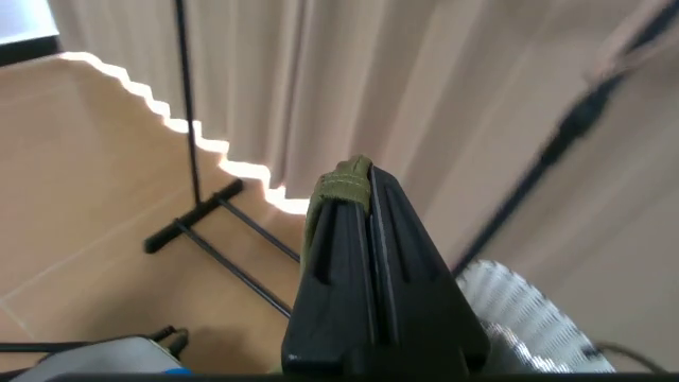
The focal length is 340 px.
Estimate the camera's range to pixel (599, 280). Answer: Around 0.838 metres.
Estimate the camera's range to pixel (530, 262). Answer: Around 0.902 metres.
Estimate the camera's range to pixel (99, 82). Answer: Around 1.381 metres.
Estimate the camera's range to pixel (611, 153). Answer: Around 0.667 metres.
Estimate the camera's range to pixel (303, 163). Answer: Around 1.073 metres.
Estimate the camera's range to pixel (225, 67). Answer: Around 1.059 metres.
